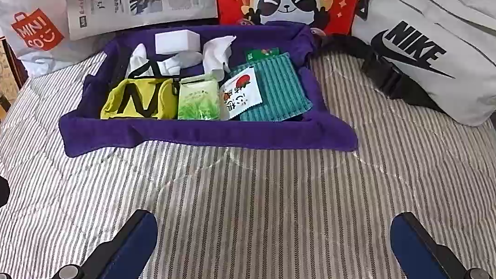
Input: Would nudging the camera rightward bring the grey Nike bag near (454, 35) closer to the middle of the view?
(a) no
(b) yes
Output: (b)
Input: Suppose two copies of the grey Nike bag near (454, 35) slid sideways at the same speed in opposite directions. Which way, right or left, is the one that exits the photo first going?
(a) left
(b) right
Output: (b)
